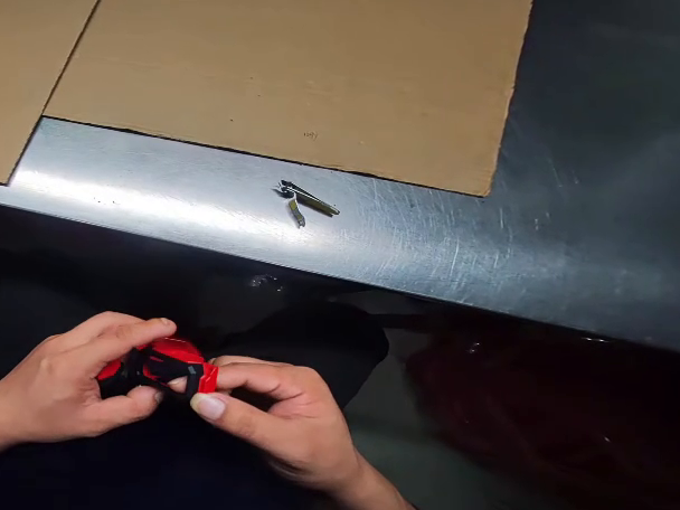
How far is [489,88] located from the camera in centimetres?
46.3

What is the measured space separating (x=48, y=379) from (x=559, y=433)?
1275mm

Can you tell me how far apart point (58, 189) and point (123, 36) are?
218 millimetres

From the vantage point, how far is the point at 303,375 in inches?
9.27

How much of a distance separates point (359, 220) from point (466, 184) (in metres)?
0.102

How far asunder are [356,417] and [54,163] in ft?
4.308

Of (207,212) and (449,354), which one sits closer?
(207,212)

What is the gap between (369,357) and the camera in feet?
1.933

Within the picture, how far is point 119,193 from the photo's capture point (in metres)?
0.278

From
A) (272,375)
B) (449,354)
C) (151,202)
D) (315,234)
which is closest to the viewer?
(272,375)

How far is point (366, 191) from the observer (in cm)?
38.4

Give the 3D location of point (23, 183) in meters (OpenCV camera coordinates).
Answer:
(-0.251, -0.092, 0.237)

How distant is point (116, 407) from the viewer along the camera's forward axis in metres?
0.180

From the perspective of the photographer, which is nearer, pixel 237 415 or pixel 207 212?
pixel 237 415

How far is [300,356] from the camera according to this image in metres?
0.574

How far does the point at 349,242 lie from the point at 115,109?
0.267 metres

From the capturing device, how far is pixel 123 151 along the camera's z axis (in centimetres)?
28.7

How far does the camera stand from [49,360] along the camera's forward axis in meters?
0.161

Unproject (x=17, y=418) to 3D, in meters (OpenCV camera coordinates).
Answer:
(-0.165, 0.131, 0.147)

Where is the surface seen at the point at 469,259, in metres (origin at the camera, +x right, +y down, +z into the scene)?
(0.094, 0.005, 0.413)

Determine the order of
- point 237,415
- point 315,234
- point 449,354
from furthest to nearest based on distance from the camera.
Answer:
point 449,354
point 315,234
point 237,415

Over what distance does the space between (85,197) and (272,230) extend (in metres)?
0.172

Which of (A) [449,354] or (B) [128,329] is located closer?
(B) [128,329]
